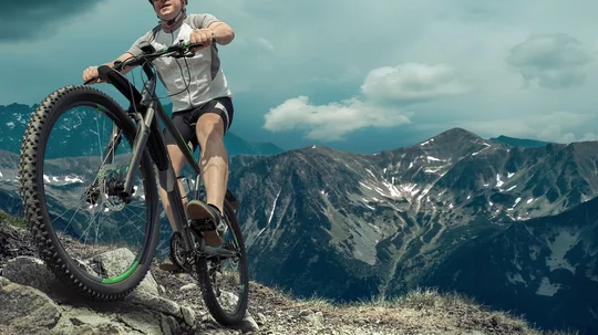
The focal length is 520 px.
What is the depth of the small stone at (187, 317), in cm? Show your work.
Opposite edges: (185, 306), (191, 327)
True size ≈ 28.4 cm
Size in pixels = √((191 − 185)² + (327 − 306)²) = 22 px
Distance = focal length × true size ÷ size in pixels = 520 × 28.4 ÷ 22 = 671.3 cm
